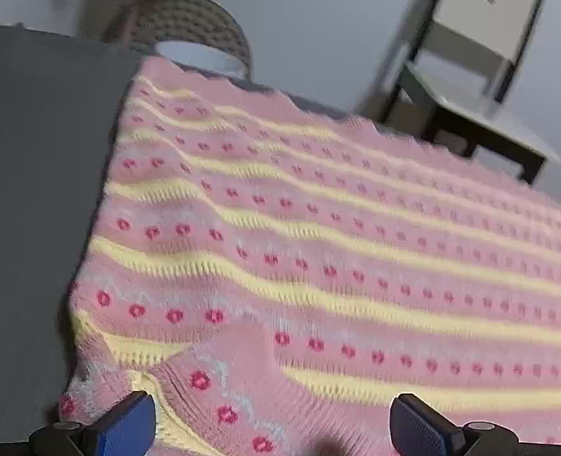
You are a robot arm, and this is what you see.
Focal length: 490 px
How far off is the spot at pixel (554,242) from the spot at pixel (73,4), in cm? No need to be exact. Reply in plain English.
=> A straight line from the spot at pixel (73,4) to the spot at pixel (554,242) would be 143 centimeters long.
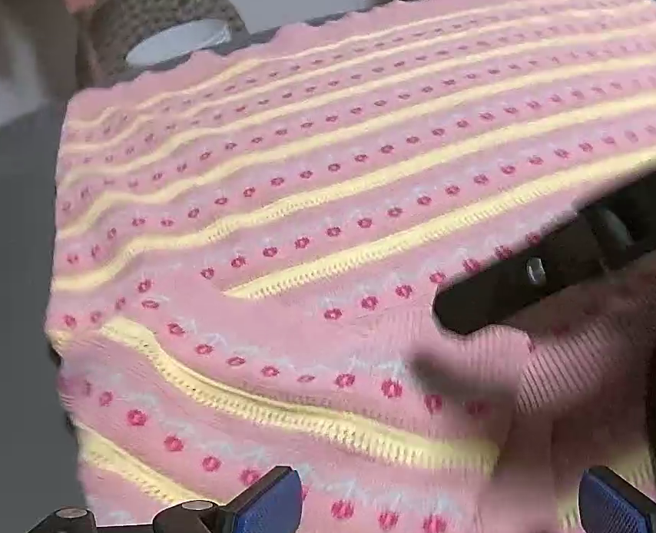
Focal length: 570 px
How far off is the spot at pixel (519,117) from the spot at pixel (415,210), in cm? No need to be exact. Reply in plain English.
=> A straight line from the spot at pixel (415,210) to the spot at pixel (519,117) would be 11 centimeters long.
